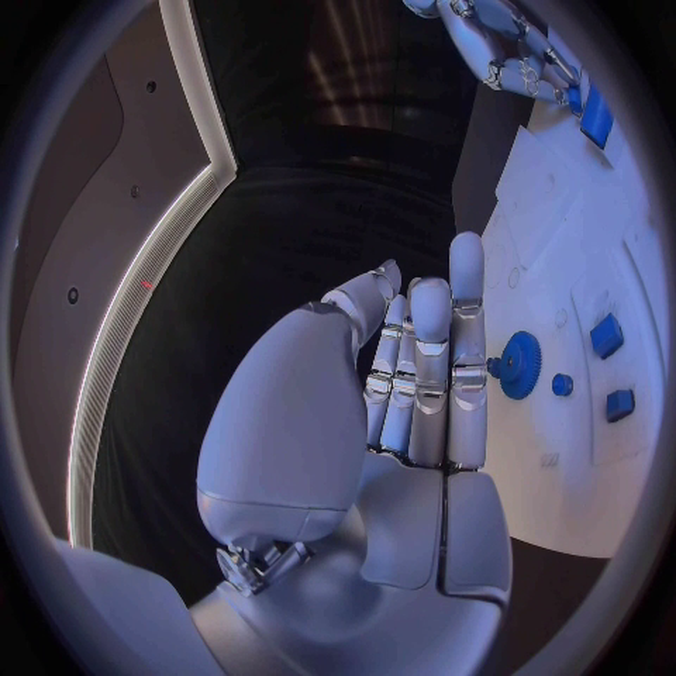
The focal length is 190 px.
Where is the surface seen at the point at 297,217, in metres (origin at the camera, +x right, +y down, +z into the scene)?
(-0.229, -0.514, 0.933)

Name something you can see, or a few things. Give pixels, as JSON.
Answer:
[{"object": "gear", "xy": [518, 364]}]

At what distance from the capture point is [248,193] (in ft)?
3.626

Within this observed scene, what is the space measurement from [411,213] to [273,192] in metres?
0.846

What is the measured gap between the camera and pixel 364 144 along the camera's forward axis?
94.0 cm

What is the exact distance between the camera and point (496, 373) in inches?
7.51

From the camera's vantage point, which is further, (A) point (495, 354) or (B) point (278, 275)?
(B) point (278, 275)

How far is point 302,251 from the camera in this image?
0.846 meters

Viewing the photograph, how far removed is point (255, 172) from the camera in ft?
3.948

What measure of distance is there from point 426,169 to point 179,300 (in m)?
1.547

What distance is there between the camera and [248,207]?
1040 mm

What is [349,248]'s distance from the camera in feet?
2.693

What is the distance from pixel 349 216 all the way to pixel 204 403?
960 millimetres

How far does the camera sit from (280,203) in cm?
99.9

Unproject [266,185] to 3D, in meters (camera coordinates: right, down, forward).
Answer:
(-0.505, -0.838, 1.101)

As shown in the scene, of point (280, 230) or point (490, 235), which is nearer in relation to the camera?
point (490, 235)

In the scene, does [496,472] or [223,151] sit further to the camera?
[223,151]

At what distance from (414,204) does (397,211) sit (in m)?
0.116
